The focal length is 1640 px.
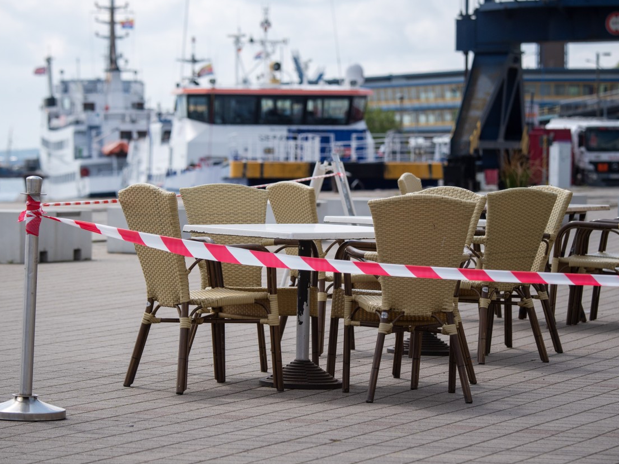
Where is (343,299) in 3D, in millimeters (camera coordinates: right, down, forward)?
(186, 367, 8931)

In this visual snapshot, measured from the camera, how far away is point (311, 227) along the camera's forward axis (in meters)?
9.10

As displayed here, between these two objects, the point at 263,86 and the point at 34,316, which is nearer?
the point at 34,316

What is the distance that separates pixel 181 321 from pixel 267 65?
46.1 metres

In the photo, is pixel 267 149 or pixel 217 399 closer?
pixel 217 399

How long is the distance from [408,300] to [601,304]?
6.50 metres

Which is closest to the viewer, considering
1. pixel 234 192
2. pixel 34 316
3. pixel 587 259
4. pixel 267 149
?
pixel 34 316

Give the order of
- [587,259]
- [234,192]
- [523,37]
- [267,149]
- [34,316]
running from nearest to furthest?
[34,316] < [234,192] < [587,259] < [523,37] < [267,149]

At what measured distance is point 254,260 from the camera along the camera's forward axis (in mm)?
7686

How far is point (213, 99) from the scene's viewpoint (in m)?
50.3

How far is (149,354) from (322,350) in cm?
108

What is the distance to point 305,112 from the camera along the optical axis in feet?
168

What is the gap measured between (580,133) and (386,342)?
5752cm

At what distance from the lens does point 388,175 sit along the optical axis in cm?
4846

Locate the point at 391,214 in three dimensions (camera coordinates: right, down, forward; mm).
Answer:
(389, -81, 7763)

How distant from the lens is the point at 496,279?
25.1 feet

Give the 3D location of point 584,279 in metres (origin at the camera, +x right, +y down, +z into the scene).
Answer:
(1.26, 0.22, 7.52)

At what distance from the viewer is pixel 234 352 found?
10328 mm

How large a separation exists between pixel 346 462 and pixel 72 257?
49.9 ft

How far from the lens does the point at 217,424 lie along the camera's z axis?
718 cm

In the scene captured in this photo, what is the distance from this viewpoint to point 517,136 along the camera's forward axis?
143 feet

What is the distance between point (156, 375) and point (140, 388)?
57 centimetres

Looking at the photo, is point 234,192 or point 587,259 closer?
point 234,192
